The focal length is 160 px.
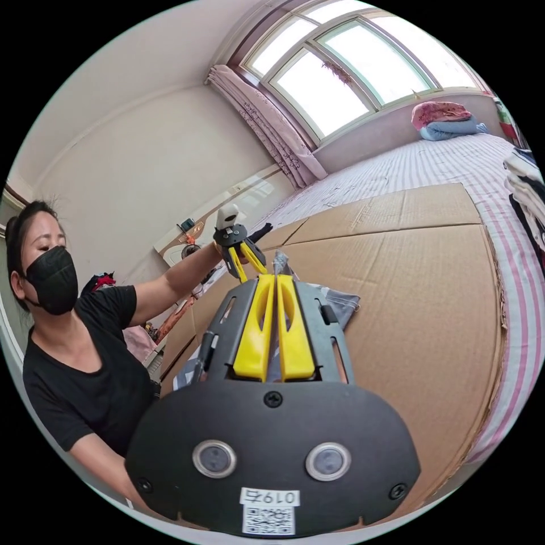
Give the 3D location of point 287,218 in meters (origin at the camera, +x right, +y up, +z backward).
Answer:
(0.152, 0.591, -1.554)

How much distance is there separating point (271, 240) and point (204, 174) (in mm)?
1953

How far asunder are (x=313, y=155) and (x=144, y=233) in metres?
2.961

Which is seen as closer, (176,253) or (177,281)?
(177,281)

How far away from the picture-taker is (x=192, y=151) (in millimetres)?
1929

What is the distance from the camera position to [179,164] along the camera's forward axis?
1859mm

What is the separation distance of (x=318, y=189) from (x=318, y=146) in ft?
4.729

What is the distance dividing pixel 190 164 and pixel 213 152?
0.473 m

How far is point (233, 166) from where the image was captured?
228.5cm

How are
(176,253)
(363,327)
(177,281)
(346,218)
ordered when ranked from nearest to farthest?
(363,327), (177,281), (346,218), (176,253)

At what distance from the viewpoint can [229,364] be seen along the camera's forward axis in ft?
0.198

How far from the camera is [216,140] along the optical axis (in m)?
2.104

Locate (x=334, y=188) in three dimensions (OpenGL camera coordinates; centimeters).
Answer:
(61.9, 88.7, -139.4)

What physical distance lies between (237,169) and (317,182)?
137.8cm

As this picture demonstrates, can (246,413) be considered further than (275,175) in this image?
No

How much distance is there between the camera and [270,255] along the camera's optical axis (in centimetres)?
84.1

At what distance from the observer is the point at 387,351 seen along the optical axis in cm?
17.8

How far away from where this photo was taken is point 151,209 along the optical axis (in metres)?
1.732

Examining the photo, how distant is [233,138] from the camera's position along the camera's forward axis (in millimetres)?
2244

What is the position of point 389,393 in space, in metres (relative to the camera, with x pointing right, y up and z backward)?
(0.146, -0.146, -0.132)

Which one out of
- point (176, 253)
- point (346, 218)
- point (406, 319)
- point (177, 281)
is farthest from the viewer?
point (176, 253)

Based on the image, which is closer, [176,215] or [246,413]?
[246,413]

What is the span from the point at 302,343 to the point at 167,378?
77.8 centimetres
